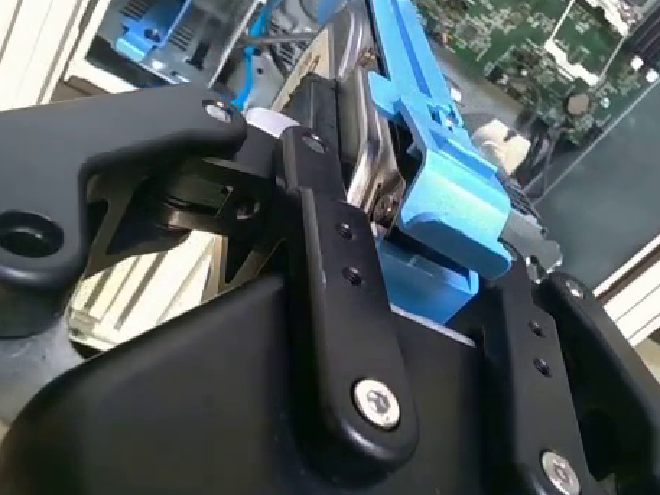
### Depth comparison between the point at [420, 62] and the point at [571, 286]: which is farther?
The point at [420, 62].

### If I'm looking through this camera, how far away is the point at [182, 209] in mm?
109 millimetres.

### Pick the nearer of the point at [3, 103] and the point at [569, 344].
The point at [569, 344].

